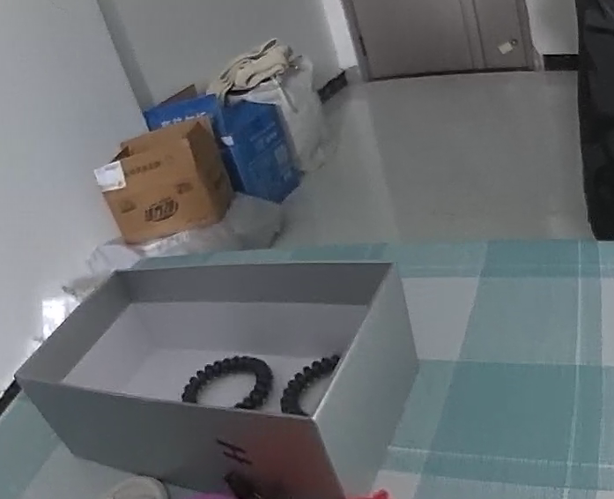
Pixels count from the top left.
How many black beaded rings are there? Two
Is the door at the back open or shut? The door is shut.
What's the range from the camera to the spot at <415, 272>? 33.8 centimetres
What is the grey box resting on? A green and white checked cloth
Let me know whether the spot at <373, 154> is farther from the camera than 100 centimetres. Write 1 for yes and 0 for no. 1
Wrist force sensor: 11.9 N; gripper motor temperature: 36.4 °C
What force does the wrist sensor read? 11.9 N
